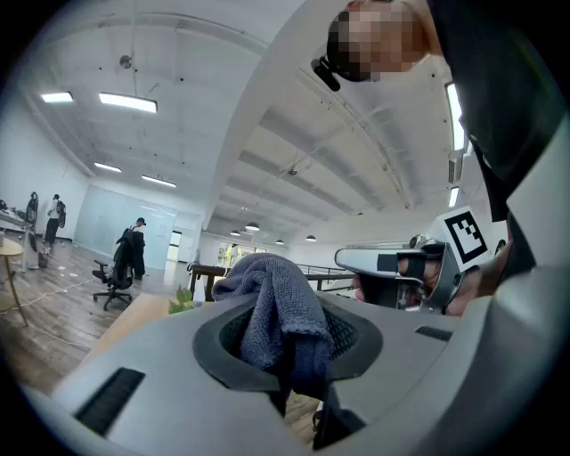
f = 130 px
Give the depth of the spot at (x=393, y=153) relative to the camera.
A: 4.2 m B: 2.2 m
B
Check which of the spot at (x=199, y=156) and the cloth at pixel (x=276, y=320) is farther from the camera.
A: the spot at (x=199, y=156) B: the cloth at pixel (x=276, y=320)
A
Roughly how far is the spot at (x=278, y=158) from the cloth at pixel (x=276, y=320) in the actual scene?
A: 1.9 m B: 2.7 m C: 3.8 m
C
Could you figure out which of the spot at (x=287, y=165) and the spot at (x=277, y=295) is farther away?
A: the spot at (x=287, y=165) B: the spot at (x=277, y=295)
A
